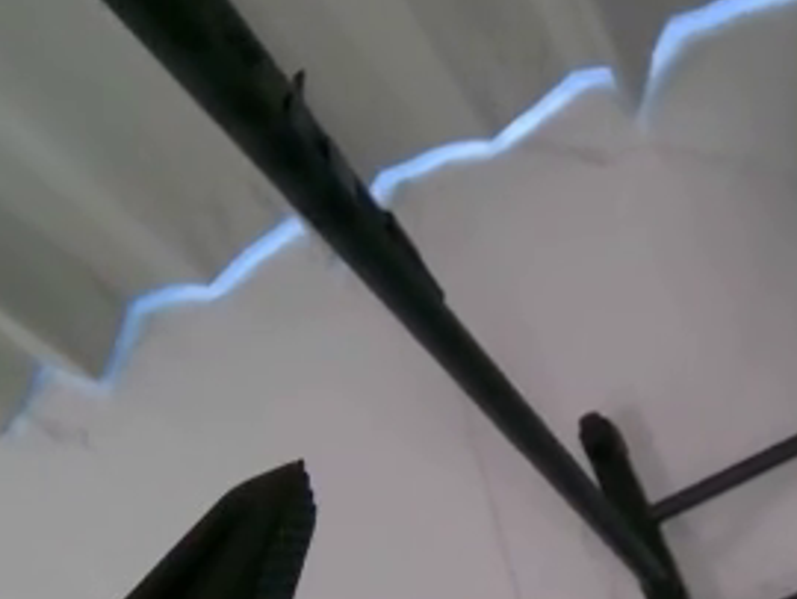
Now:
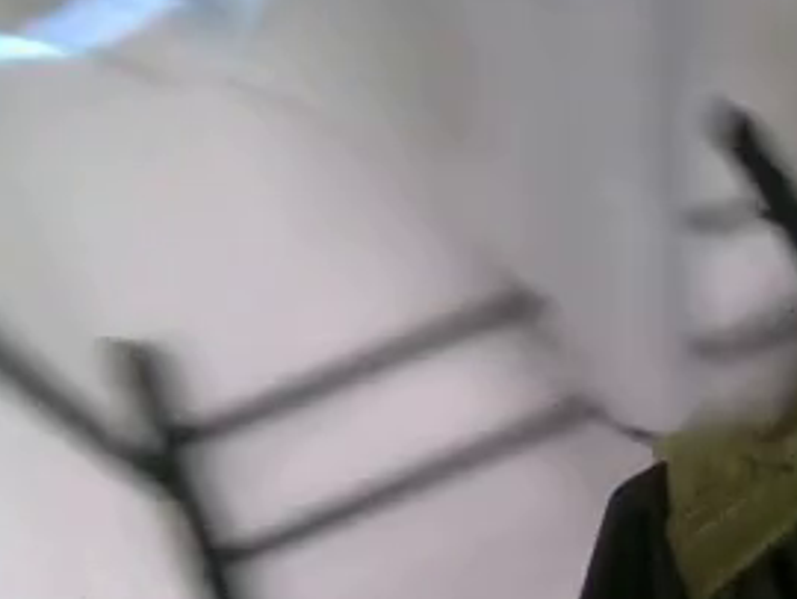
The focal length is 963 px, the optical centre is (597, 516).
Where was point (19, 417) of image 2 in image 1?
[472, 500]
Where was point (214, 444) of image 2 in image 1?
[671, 524]
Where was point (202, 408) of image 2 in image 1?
[651, 480]
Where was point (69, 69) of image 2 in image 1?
[500, 164]
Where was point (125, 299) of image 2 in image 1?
[566, 375]
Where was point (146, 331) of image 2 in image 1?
[588, 406]
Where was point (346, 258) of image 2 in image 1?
[792, 309]
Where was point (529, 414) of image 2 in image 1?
out of view
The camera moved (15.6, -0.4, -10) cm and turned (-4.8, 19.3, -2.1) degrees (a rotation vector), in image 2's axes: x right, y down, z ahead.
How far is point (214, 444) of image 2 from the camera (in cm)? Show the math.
Match in image 1: (671, 524)
Lens distortion: small
Corrected for the turn = (671, 524) rotated by (4.8, -19.3, 2.1) degrees = (341, 438)
Disparity in x = 341 - 214 = 127 px
Pixels from centre = 341 - 597 = -256 px
Depth = (focal length * move right - pixels from centre * move ahead) / disparity = (963 * 15.6 - (-256) * (-10)) / 127 = (15022.8 - 2560) / 127 = 12462.8 / 127 = 98.1 cm
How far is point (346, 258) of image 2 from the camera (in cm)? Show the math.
Match in image 1: (792, 309)
Lens distortion: small
Corrected for the turn = (792, 309) rotated by (4.8, -19.3, 2.1) degrees = (474, 227)
Disparity in x = 474 - 346 = 128 px
Pixels from centre = 474 - 597 = -123 px
Depth = (focal length * move right - pixels from centre * move ahead) / disparity = (963 * 15.6 - (-123) * (-10)) / 128 = (15022.8 - 1230) / 128 = 13792.8 / 128 = 107.8 cm
